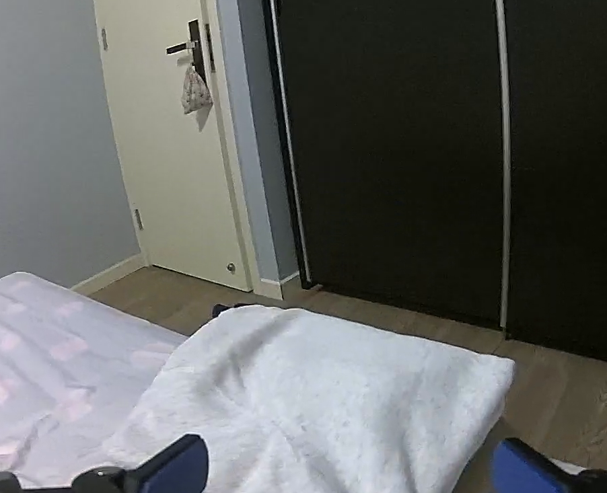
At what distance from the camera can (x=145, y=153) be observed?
2.046 meters

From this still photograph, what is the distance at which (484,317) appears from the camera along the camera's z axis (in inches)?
52.86

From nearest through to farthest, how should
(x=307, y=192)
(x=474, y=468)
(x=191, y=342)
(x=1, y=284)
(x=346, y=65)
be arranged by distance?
1. (x=474, y=468)
2. (x=191, y=342)
3. (x=1, y=284)
4. (x=346, y=65)
5. (x=307, y=192)

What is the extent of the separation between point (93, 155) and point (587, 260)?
1990mm

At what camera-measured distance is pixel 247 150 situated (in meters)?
1.633

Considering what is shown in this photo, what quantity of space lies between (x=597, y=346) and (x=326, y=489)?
1.152 meters

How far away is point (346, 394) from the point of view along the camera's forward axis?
1.120 feet

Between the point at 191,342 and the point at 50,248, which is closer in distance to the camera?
the point at 191,342

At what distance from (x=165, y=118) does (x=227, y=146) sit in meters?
0.365

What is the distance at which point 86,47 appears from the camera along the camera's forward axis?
198.3 centimetres

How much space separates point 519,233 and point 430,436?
0.991 m

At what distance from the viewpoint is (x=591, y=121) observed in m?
0.956

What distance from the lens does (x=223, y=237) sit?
188.8cm

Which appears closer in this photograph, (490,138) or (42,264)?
(490,138)

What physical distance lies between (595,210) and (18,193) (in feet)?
6.753

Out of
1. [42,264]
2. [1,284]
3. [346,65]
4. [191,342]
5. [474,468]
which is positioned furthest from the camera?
[42,264]

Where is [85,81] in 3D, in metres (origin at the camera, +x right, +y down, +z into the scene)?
(-0.982, -0.761, 2.012)

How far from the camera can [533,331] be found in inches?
49.10

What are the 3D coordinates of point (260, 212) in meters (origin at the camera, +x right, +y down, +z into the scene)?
(-0.148, -0.118, 1.703)

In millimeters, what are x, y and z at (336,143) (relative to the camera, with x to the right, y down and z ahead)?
(95, -308, 1467)

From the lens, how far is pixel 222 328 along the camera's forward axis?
1.497 feet

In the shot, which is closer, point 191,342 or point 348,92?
point 191,342

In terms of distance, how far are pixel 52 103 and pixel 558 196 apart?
1.957 meters
